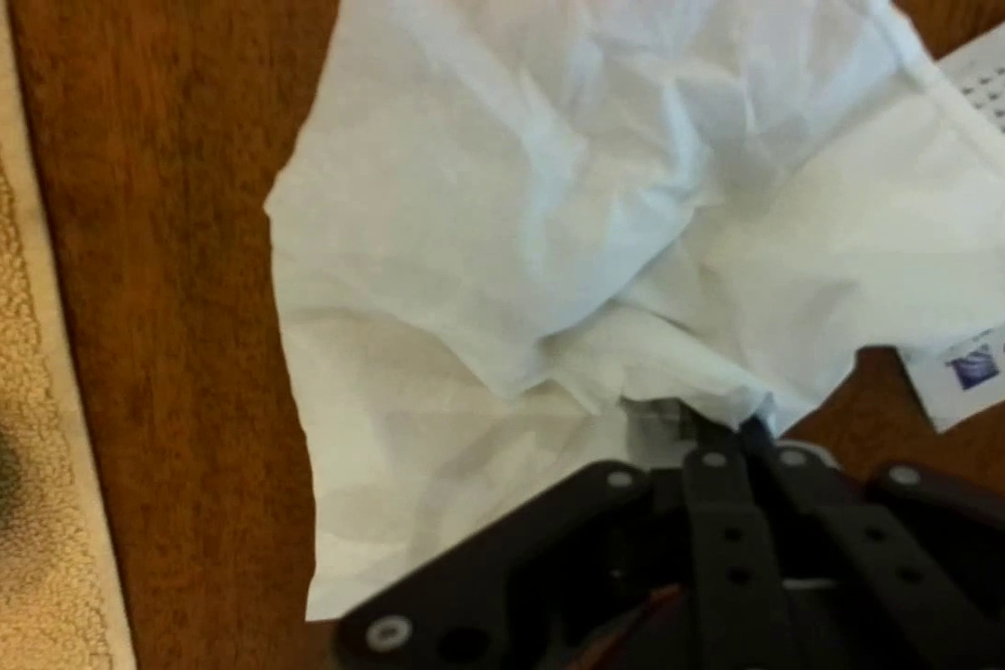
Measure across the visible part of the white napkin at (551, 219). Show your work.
Physical size ≈ 14.1 cm
Opposite edges: (282, 331), (932, 62)
Size in pixels = √((932 − 282)² + (331 − 62)²) = 703 px
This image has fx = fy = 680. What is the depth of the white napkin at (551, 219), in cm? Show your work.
Distance = focal length × physical size / size in pixels = 680 × 14.1 / 703 = 13.6 cm
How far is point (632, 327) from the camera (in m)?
0.141
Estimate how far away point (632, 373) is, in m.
0.139
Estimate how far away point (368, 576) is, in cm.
16.1
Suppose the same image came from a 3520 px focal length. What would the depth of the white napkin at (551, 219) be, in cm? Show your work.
Distance = focal length × physical size / size in pixels = 3520 × 14.1 / 703 = 70.6 cm
